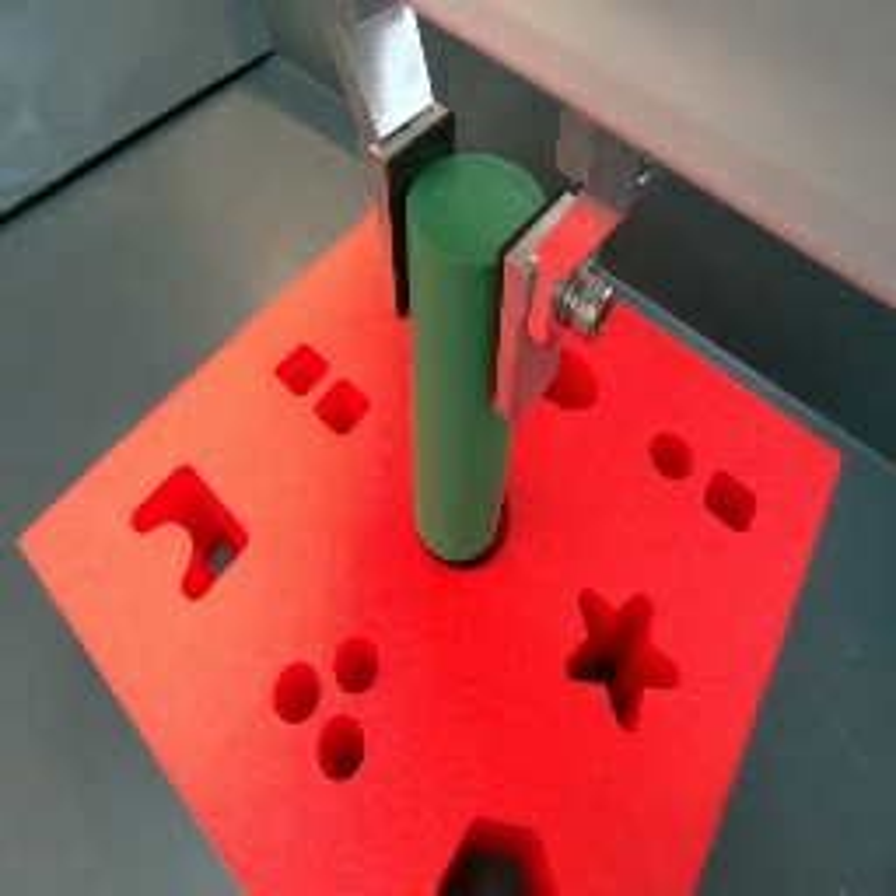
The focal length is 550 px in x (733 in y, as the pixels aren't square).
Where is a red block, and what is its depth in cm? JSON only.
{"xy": [344, 708], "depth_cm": 17.3}
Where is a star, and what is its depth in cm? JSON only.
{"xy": [617, 652], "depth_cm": 21.2}
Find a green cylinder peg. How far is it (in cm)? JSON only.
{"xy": [463, 211], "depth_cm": 12.3}
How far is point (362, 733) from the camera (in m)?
0.172
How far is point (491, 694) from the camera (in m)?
0.177
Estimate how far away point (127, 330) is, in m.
0.317
